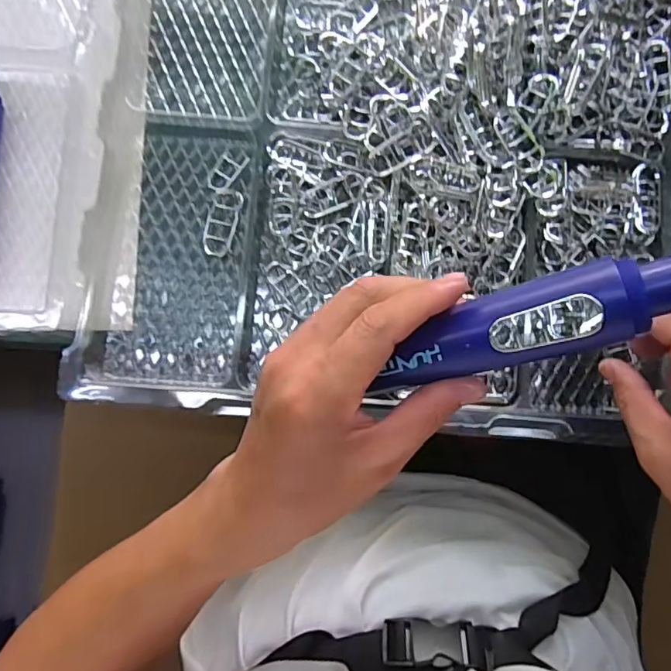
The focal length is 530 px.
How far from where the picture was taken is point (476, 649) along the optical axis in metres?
0.34

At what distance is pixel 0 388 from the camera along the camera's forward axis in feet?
2.57

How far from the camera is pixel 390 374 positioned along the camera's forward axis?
0.848ft

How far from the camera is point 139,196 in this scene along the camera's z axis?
1.403ft

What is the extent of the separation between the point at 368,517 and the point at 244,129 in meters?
0.33

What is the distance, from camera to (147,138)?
1.414 ft

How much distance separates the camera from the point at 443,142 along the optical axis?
37.9cm

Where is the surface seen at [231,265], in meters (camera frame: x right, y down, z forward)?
(-0.077, -0.055, 0.418)

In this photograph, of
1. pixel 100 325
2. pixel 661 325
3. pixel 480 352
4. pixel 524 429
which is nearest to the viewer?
pixel 480 352

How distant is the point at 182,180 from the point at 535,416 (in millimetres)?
322

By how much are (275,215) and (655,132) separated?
0.981 ft

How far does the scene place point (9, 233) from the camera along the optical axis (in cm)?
43.6

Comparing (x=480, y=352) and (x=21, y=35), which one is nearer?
(x=480, y=352)

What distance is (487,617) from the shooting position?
351 mm

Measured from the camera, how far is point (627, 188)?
1.221 ft

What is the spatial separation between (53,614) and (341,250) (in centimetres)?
29.3

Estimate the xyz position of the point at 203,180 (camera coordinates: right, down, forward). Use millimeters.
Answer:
(-100, -122, 426)

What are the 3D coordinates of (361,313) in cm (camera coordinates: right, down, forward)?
(1.3, -1.0, 23.8)

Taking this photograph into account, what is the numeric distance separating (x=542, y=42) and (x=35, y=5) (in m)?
0.40

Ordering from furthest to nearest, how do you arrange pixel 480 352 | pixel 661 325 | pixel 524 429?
pixel 524 429 → pixel 661 325 → pixel 480 352

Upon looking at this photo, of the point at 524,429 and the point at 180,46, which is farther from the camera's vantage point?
the point at 180,46

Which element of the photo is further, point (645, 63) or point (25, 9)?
point (25, 9)
